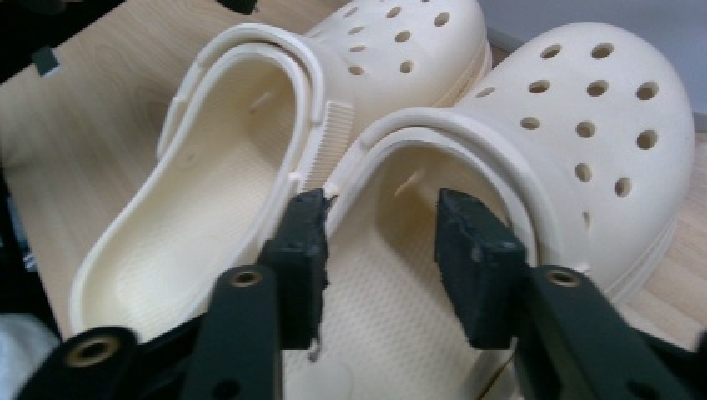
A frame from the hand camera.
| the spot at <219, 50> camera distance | 0.154 metres |
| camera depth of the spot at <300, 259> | 0.073 metres |
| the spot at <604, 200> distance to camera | 0.124 metres |
